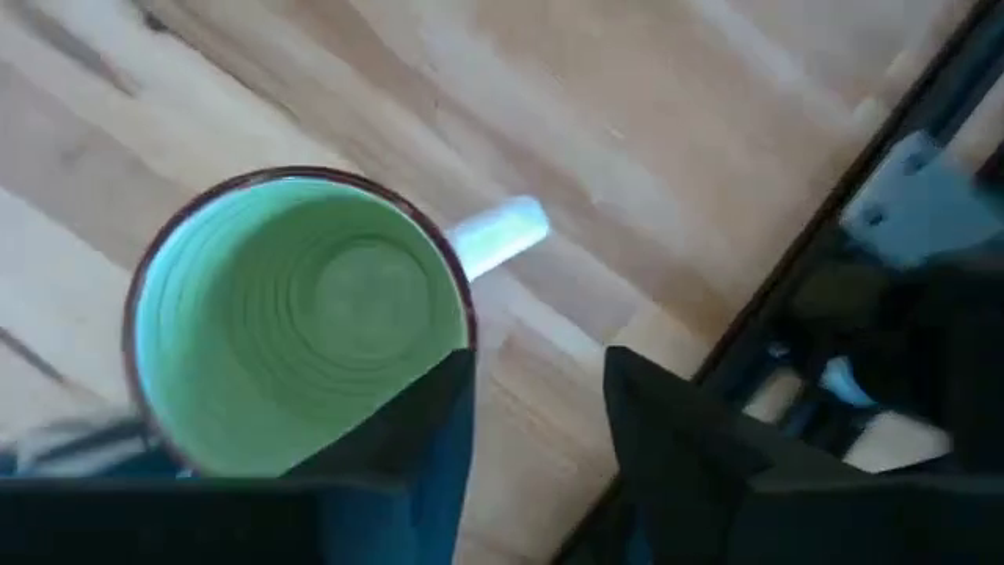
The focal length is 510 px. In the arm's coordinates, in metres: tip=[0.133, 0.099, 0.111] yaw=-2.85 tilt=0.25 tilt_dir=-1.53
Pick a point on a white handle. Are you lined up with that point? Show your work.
White handle: pixel (493, 236)
Spot straight below the gripper: (509, 298)
Error right in the picture: about -0.007 m
Error up in the picture: about 0.026 m
Picture right, in the arm's axes = (cos(yaw), sin(yaw)) = (cos(-2.85), sin(-2.85)) = (-0.958, -0.287)
Picture up, in the arm's axes = (-sin(yaw), cos(yaw)) = (0.287, -0.958)
Move = error right * picture right + error up * picture up = -0.007 * (-0.958, -0.287) + 0.026 * (0.287, -0.958) = (0.014, -0.023) m
New position = tip + move = (0.133, 0.099) + (0.014, -0.023) = (0.147, 0.076) m
Length of the move = sqrt(0.014^2 + (-0.023)^2) = 0.027 m
Lined up (within 0.02 m)? 0.027 >= 0.02, so no
